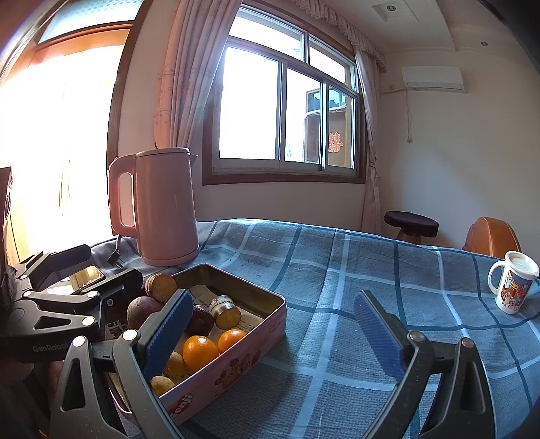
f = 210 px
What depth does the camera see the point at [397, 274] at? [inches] About 12.7in
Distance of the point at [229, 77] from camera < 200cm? Yes
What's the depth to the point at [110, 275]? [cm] About 30.2cm
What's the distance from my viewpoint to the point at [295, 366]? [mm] About 176mm
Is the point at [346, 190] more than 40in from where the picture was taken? Yes
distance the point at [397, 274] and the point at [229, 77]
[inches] About 56.6in
